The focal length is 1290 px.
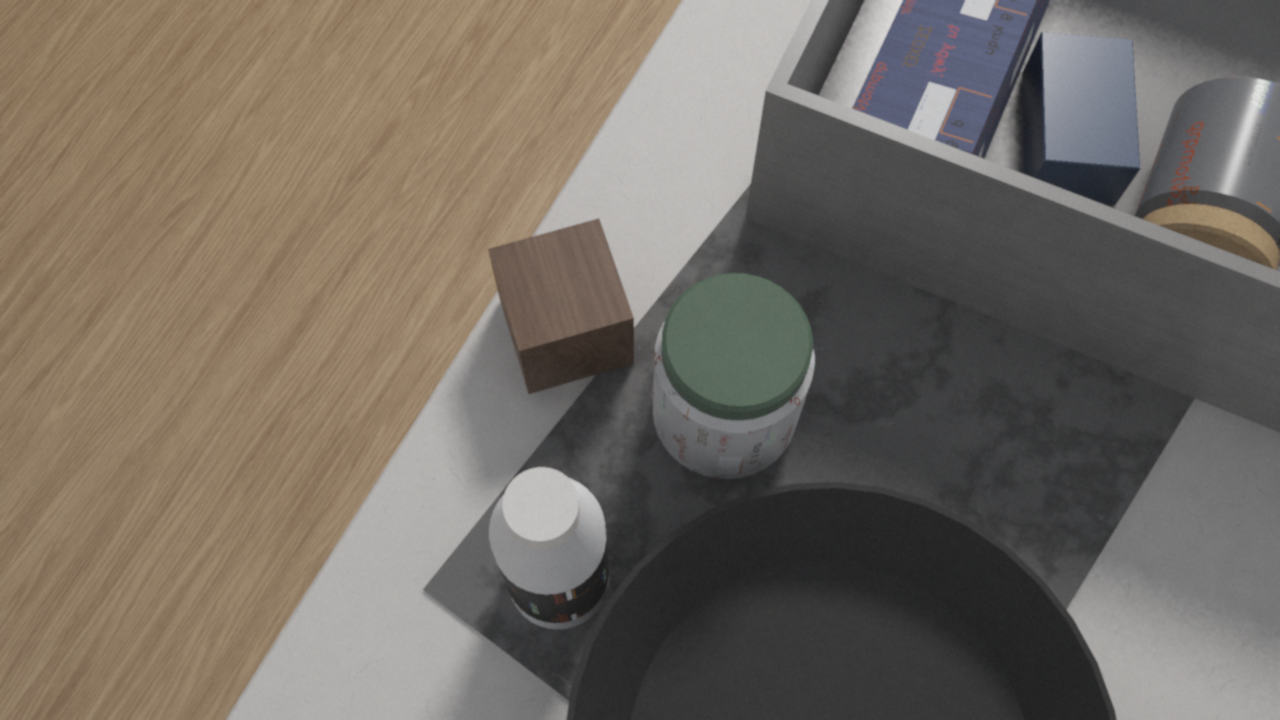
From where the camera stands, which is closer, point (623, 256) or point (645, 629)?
point (645, 629)

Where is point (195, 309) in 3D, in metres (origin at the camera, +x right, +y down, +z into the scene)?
(-0.547, -0.062, 1.584)

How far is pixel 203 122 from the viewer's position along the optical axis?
168.8 cm

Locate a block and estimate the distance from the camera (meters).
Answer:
(1081,115), 0.678 meters

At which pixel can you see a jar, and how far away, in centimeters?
[1221, 169], 62.7 centimeters

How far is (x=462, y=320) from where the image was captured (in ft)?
5.179

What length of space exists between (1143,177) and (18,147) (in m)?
1.463

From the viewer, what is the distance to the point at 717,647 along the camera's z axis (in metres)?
0.608

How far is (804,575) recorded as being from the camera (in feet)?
2.039

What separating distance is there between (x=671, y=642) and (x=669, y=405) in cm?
11.5

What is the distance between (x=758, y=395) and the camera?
22.03 inches

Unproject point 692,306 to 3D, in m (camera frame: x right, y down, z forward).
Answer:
(0.024, -0.024, 0.576)

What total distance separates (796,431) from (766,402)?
0.100m

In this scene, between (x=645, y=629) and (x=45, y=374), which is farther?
(x=45, y=374)

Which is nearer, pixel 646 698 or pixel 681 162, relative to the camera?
pixel 646 698

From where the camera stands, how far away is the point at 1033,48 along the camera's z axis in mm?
713

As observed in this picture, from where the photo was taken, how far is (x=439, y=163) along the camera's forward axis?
1.665 metres

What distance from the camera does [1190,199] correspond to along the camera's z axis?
62.9 centimetres

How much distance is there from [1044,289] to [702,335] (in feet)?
0.606
